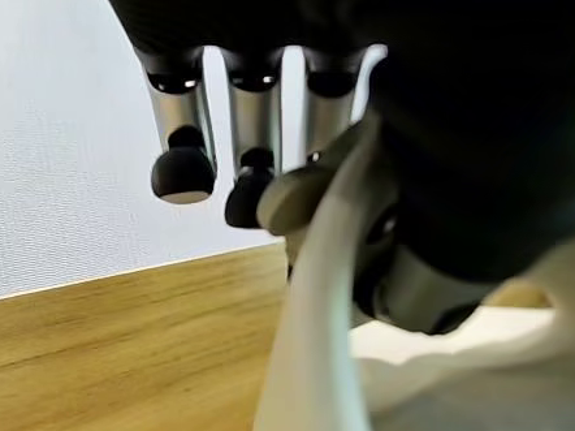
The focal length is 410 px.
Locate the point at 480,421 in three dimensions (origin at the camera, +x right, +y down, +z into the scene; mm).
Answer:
(44, 47, 87)

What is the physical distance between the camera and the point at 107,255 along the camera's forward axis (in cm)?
12.5

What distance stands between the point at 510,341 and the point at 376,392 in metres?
0.042

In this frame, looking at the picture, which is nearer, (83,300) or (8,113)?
(83,300)

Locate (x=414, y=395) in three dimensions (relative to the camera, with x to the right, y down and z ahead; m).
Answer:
(0.031, 0.044, 0.095)

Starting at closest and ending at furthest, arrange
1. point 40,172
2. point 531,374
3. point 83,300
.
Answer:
point 83,300 < point 531,374 < point 40,172

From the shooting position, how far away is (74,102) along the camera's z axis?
0.142 metres

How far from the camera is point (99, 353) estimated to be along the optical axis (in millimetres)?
69

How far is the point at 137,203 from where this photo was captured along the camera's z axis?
0.135m

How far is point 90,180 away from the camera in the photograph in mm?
133

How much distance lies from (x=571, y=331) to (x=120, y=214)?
13.7 cm

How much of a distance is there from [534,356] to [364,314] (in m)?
0.065

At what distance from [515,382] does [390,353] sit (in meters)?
0.032

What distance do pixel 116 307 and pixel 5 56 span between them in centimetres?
11.2

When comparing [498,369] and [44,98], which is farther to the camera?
[44,98]

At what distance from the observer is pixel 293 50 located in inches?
7.09

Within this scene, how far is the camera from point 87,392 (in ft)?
0.216

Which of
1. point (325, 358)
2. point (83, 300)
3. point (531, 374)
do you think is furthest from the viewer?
point (531, 374)

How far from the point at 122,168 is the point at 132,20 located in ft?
0.274

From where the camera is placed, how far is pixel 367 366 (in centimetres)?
10.3

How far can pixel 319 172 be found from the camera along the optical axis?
6.6cm

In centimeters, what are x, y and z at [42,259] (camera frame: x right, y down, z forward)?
(-6.9, 1.3, 11.8)
